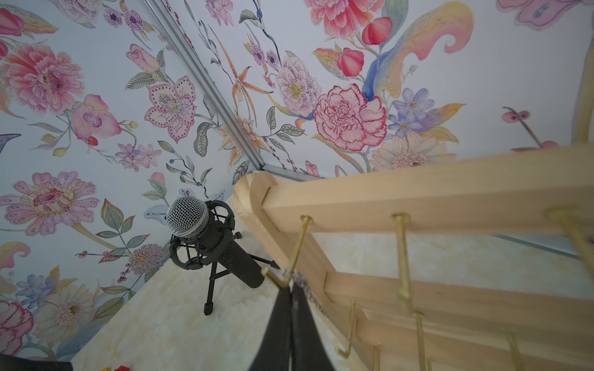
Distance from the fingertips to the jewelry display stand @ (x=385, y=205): 6 centimetres.
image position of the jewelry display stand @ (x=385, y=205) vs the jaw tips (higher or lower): Higher.
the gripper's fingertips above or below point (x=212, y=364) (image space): Above.
